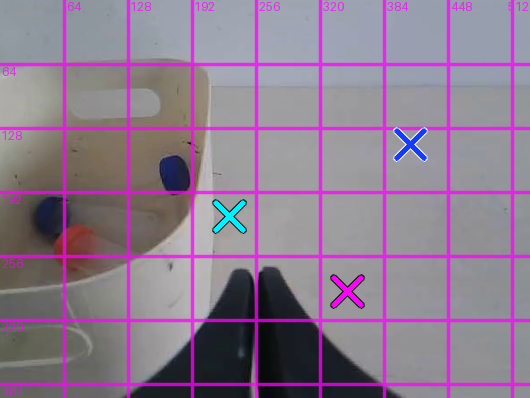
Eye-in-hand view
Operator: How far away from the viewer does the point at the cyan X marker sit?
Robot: About 0.434 metres from the camera.
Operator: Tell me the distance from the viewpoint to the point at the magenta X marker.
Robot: Maybe 0.361 metres.
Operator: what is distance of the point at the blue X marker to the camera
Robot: Its depth is about 0.545 metres.
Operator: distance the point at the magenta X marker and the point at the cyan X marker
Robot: roughly 0.138 metres
